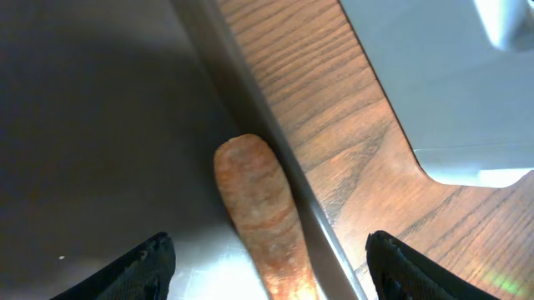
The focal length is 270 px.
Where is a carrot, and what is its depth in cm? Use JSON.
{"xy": [253, 184], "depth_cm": 10.3}
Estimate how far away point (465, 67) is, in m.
0.110
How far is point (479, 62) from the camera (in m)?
0.105
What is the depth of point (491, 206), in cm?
18.0
